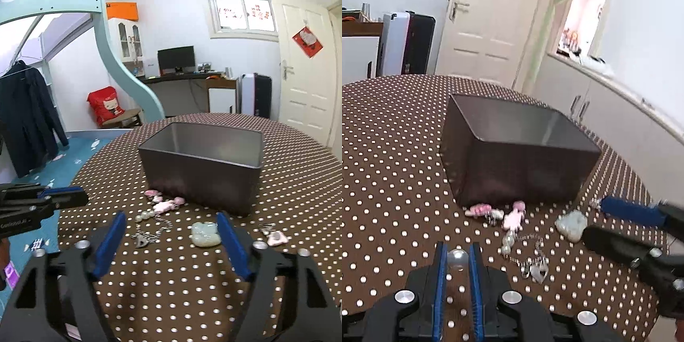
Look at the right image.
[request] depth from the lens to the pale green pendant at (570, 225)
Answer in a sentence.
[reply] The depth is 9.0 in.
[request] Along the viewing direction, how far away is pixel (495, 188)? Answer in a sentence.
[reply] The depth is 8.3 in.
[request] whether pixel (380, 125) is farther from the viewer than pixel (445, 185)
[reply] yep
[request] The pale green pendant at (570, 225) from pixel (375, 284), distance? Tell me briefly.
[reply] Around 6.9 in, point to point.
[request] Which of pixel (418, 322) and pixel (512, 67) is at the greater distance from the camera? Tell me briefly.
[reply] Pixel (512, 67).
